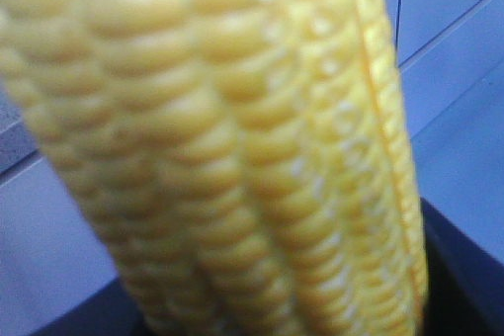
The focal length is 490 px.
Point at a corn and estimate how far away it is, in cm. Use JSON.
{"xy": [199, 69], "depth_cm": 5.6}
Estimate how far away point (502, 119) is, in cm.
119.5
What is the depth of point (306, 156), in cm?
6.3
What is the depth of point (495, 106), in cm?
127.9
